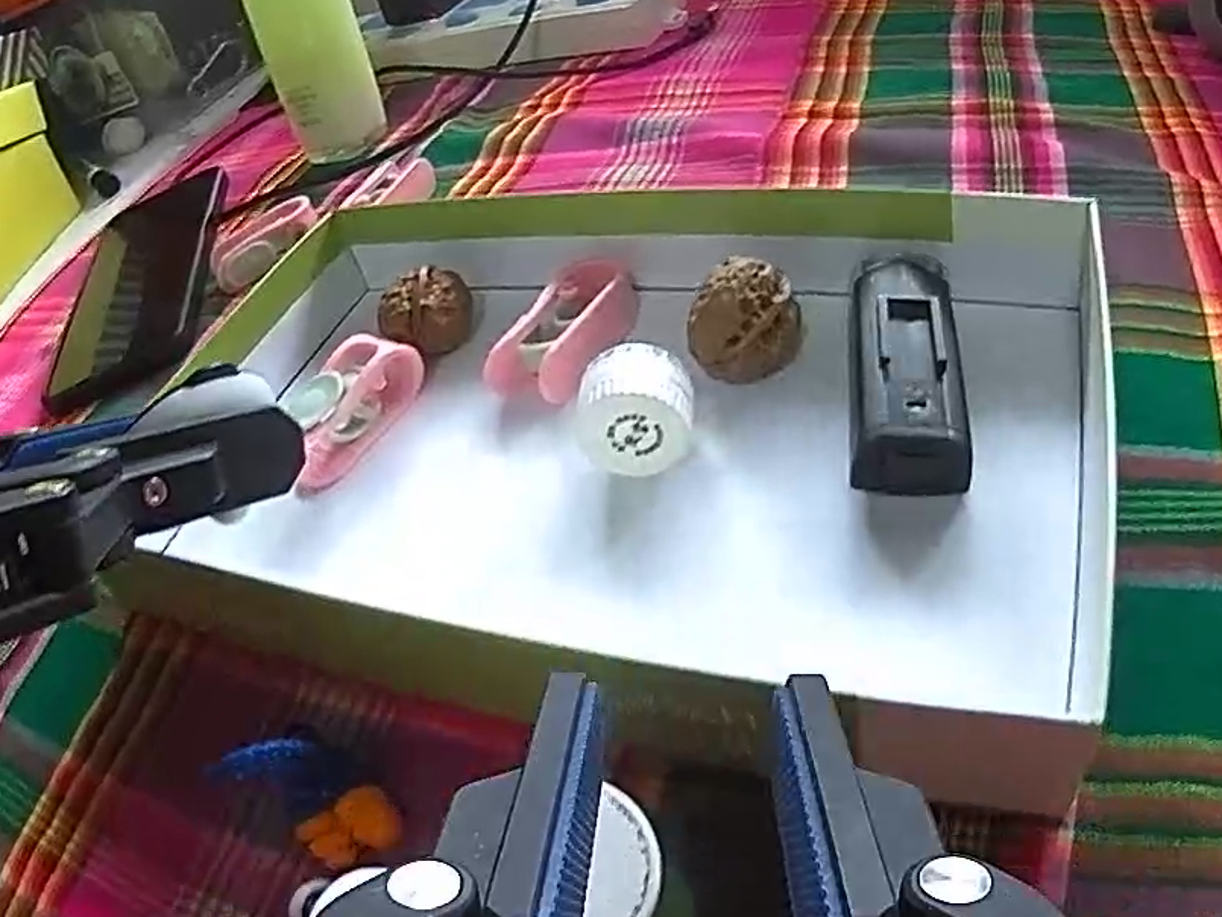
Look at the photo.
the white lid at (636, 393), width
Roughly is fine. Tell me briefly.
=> Around 27 millimeters across.
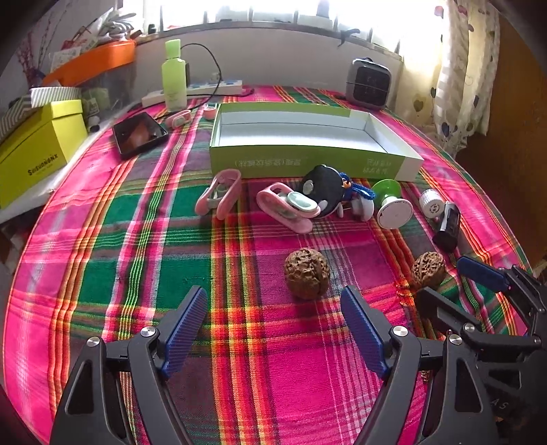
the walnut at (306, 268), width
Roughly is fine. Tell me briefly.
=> Around 25 millimeters across.
